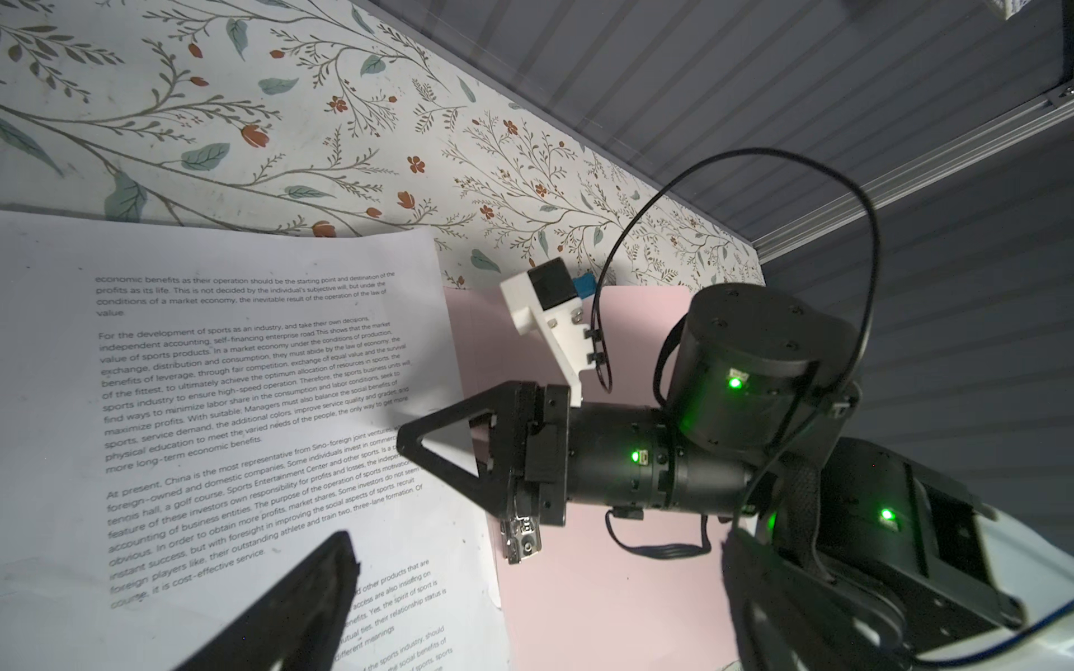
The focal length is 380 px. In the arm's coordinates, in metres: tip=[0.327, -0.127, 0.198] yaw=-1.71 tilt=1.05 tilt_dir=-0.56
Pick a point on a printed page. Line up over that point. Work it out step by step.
Printed page: at (218, 367)
Spot straight below the gripper: (362, 541)
Error right in the picture ≈ -0.093 m
Error up in the picture ≈ 0.084 m
Picture right, in the arm's axes = (cos(yaw), sin(yaw)) = (cos(-1.71), sin(-1.71)) = (-0.139, -0.990)
Picture up, in the arm's axes = (-sin(yaw), cos(yaw)) = (0.990, -0.139)
Move = error right * picture right + error up * picture up = -0.093 * (-0.139, -0.990) + 0.084 * (0.990, -0.139) = (0.096, 0.080) m
New position = tip + move = (0.327, -0.127) + (0.096, 0.080) = (0.423, -0.047) m
Length of the move = sqrt(0.096^2 + 0.080^2) = 0.125 m
Already lined up (within 0.02 m)? 0.125 >= 0.02, so no
